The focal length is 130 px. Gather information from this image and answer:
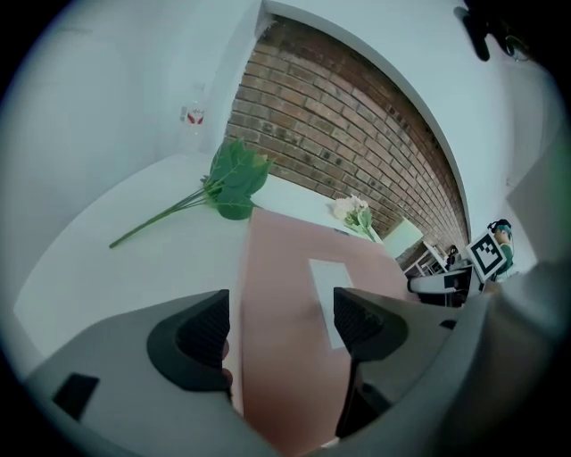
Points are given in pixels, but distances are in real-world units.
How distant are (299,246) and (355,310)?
2.89 inches

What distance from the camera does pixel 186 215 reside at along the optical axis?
0.193 metres

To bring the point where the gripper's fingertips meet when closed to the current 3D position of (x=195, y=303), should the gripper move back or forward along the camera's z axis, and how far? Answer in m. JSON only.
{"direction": "back", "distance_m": 0.054}

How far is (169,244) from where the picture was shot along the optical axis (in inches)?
5.83

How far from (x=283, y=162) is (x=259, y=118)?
241 mm

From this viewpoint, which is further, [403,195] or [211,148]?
[403,195]

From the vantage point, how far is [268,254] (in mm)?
111

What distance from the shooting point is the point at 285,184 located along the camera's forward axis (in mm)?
472

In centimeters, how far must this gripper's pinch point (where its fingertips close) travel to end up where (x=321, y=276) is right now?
2.7

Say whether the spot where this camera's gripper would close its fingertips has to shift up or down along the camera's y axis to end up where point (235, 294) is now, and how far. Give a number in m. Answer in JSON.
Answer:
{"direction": "down", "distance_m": 0.025}

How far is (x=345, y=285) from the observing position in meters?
0.116

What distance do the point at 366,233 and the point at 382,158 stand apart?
572mm

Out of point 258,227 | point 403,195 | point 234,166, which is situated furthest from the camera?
point 403,195

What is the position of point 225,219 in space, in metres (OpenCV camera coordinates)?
(-0.106, -0.016, 0.228)

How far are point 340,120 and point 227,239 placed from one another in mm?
729

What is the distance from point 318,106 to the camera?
19.20 inches

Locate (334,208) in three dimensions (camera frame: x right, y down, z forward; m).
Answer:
(0.169, -0.067, 0.443)

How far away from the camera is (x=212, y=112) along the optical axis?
1.204 feet

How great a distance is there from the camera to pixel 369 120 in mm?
520

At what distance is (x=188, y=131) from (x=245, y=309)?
470 mm

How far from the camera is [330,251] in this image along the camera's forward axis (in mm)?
135

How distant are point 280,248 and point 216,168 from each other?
200 mm

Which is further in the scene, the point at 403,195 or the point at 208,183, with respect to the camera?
the point at 403,195

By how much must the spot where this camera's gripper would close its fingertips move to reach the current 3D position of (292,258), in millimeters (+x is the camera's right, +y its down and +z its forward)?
(-2, -27, 5)

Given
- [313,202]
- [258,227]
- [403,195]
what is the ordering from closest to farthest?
1. [258,227]
2. [313,202]
3. [403,195]

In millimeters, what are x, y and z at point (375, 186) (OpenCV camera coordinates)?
(590, -274, 764)

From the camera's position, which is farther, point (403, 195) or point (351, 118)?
point (403, 195)
